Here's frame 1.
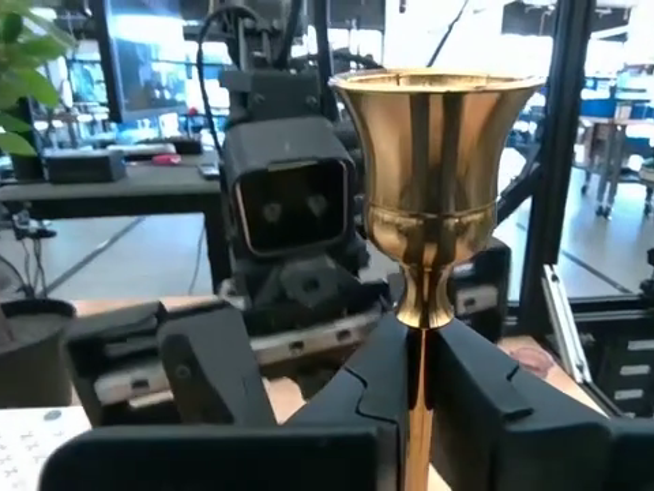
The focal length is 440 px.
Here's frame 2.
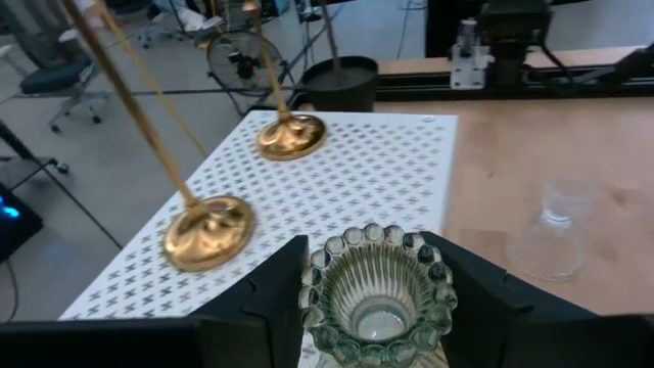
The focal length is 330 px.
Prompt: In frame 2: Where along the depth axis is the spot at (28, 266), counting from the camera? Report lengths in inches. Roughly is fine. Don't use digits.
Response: Sixty-seven inches

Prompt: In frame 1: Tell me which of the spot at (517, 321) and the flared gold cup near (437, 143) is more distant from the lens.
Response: The spot at (517, 321)

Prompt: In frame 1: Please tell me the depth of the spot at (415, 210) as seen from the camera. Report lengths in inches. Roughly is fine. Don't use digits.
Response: Three inches

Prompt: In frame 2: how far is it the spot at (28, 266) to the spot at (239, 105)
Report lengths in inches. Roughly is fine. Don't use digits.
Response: Sixty-five inches

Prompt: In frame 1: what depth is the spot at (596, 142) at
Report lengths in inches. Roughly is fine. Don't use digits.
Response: One hundred seventy-one inches

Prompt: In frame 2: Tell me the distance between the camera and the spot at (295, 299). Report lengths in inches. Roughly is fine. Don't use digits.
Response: Three inches

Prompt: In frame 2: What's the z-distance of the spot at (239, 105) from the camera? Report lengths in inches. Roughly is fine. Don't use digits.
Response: One hundred four inches

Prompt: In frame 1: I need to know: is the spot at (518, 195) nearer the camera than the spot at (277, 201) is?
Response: Nope

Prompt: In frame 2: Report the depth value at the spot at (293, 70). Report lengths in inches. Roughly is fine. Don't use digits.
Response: One hundred seven inches

